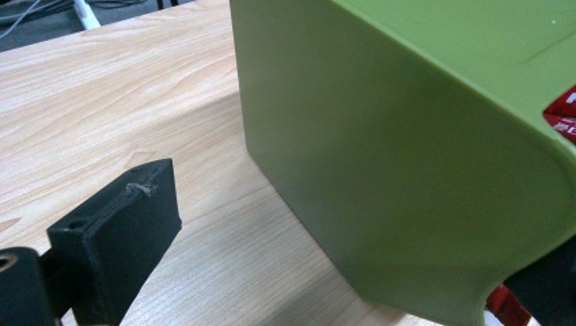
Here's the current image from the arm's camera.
Query: Which is at a greater distance from the camera, the point at (393, 181) or the point at (231, 273)? Use a full sentence.
Result: Comparing how far the point at (393, 181) and the point at (231, 273) are from the camera, the farther is the point at (231, 273).
Query: Could you estimate how far the point at (26, 185) is from the camera? Tell me briefly.
Result: The scene depth at the point at (26, 185) is 19 cm.
Query: Distance of the point at (82, 152) from the lens? Use a full sentence.
Result: The distance between the camera and the point at (82, 152) comes out to 20 cm.
Query: How far into the scene is the point at (288, 158), counting from the camera? Use a full sentence.
Result: The z-distance from the camera to the point at (288, 158) is 15 cm.
Query: What's the distance from my viewpoint to the point at (318, 76)? Use a full sentence.
Result: Looking through the camera, the point at (318, 76) is about 9 cm away.
Query: Checking: how far is the point at (144, 204) from my camera right now? Use a full sentence.
Result: Seen from the camera, the point at (144, 204) lies at a depth of 7 cm.
Query: Please estimate how far the point at (82, 152) lies from the point at (393, 181). Use a full sentence.
Result: A straight line from the point at (82, 152) to the point at (393, 181) would be 21 cm long.
